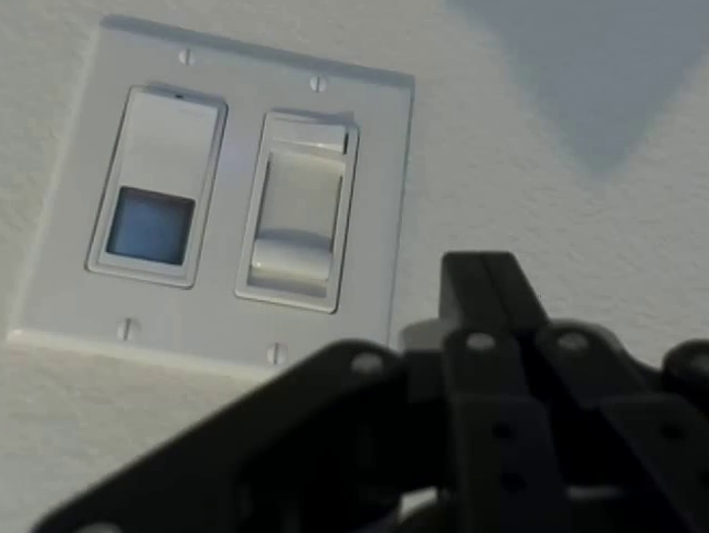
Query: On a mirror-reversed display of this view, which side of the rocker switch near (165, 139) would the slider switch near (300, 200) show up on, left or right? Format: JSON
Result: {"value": "left"}
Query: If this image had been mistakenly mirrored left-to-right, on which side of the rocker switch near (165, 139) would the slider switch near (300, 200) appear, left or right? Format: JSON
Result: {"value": "left"}
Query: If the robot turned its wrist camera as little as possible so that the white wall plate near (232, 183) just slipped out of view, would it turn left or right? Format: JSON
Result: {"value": "right"}
